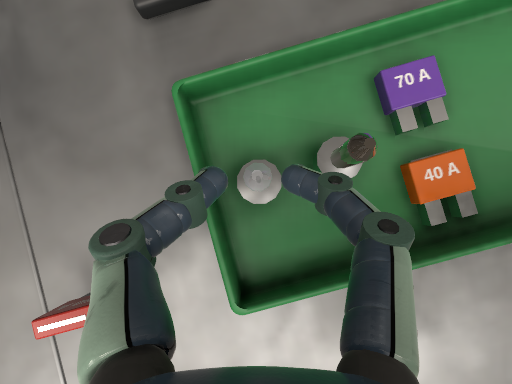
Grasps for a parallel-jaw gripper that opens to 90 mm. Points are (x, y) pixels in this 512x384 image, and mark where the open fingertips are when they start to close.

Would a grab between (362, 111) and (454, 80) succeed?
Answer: Yes

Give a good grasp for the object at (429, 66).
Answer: [[361, 113], [456, 85]]

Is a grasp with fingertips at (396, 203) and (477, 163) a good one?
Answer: Yes

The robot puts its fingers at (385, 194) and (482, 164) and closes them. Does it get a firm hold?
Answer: Yes

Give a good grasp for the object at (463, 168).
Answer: [[388, 201], [484, 174]]

